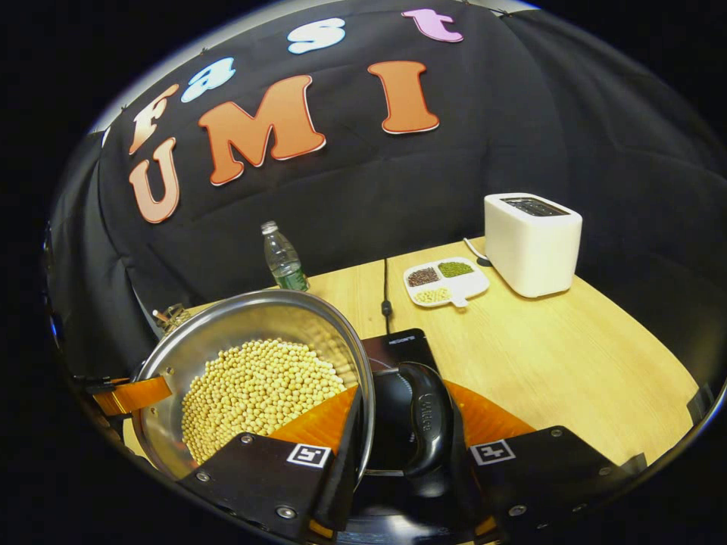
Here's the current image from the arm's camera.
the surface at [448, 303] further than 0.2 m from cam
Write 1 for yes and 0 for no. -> 1
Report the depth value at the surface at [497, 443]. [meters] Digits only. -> 0.06
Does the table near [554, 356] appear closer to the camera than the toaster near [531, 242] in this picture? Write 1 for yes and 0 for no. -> 1
